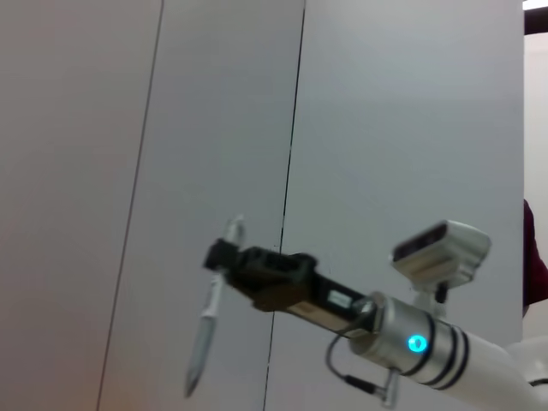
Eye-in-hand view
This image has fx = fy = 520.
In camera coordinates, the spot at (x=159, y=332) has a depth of 64.8 cm.
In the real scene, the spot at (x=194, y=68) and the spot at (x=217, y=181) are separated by 15.9 cm, point to point.
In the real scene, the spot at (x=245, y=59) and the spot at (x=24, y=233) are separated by 47.3 cm, point to point.
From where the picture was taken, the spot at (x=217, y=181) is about 75.9 cm away.
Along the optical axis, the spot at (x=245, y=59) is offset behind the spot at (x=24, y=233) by 34.9 cm.
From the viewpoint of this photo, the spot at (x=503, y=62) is 87.9 cm away.
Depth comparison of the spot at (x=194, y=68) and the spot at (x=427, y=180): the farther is the spot at (x=427, y=180).
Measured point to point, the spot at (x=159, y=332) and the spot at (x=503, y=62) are 69.8 cm apart.
